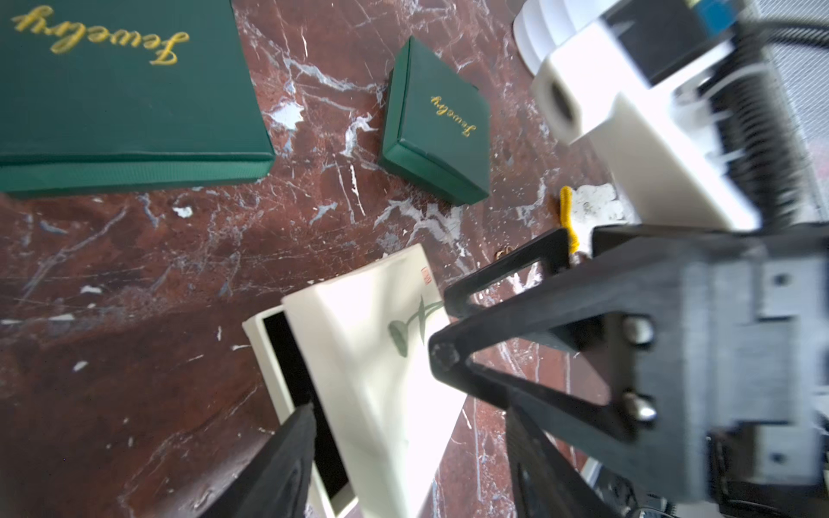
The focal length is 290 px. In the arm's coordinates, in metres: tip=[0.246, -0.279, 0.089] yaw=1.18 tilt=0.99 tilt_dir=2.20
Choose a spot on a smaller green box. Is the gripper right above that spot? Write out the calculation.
Smaller green box: pixel (435, 132)
Going straight down, the gripper lands at: (376, 413)
Gap right in the image ≈ 0.046 m
Gap up in the image ≈ 0.154 m
Image right, in the arm's axes = (cos(yaw), sin(yaw)) = (cos(1.18), sin(1.18)) = (0.381, 0.925)
Image up, in the arm's axes = (-sin(yaw), cos(yaw)) = (-0.925, 0.381)
Move = gap right × image right + gap up × image up = 0.046 × (0.381, 0.925) + 0.154 × (-0.925, 0.381) = (-0.125, 0.101) m
New position = tip + move = (0.246, -0.279) + (-0.125, 0.101) = (0.121, -0.178) m
Distance to move = √((-0.125)² + 0.101²) = 0.161 m
Lined up (within 0.02 m)? 0.161 ≥ 0.02, so no
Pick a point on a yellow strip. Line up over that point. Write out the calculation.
Yellow strip: pixel (565, 189)
Going straight down, the gripper lands at: (376, 413)
Gap right in the image ≈ 0.281 m
Gap up in the image ≈ 0.207 m
Image right, in the arm's axes = (cos(yaw), sin(yaw)) = (cos(1.18), sin(1.18)) = (0.381, 0.925)
Image up, in the arm's axes = (-sin(yaw), cos(yaw)) = (-0.925, 0.381)
Move = gap right × image right + gap up × image up = 0.281 × (0.381, 0.925) + 0.207 × (-0.925, 0.381) = (-0.084, 0.339) m
New position = tip + move = (0.246, -0.279) + (-0.084, 0.339) = (0.162, 0.060) m
Distance to move = √((-0.084)² + 0.339²) = 0.349 m
Lined up before moving (within 0.02 m)? 0.349 ≥ 0.02, so no
